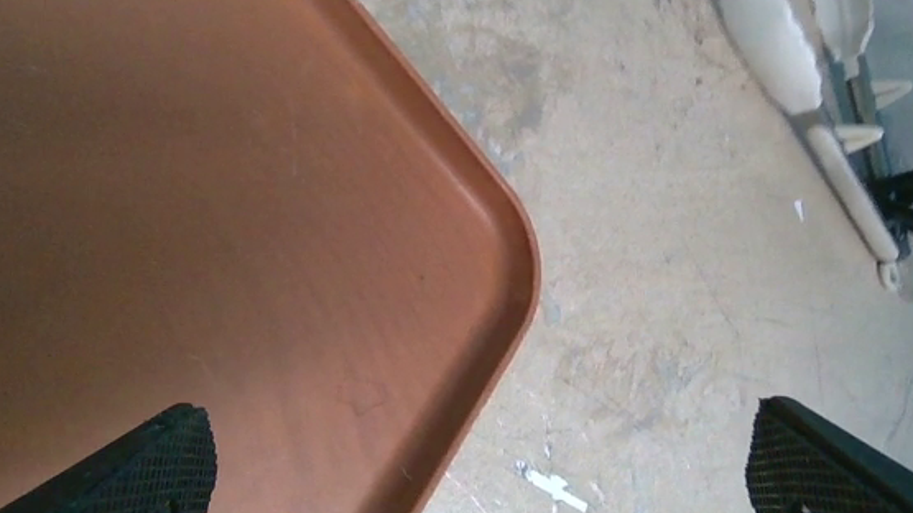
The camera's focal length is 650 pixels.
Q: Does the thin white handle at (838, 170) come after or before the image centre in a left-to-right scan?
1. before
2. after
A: 2
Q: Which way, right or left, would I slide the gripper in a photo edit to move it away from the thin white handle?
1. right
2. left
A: 2
